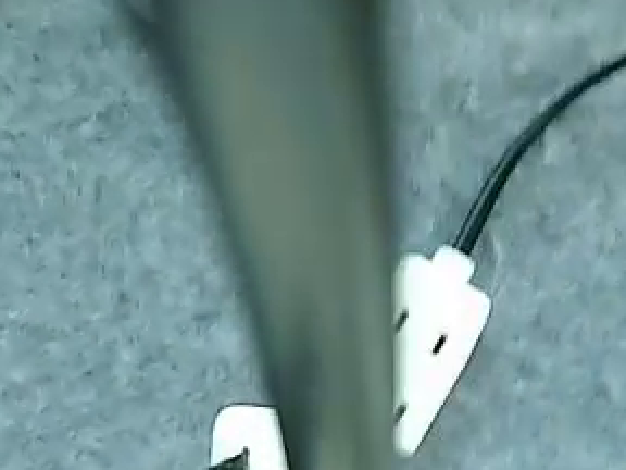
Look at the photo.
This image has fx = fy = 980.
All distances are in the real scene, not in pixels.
| the spot at pixel 170,312 distance from the spot at pixel 144,135 | 1.9 inches. |
| depth reading for the white outlet socket at pixel 435,347 | 9.9 inches. |
| measured depth of the spot at pixel 144,135 | 10.6 inches. |
| the spot at pixel 116,401 depth (from camera) | 10.3 inches. |
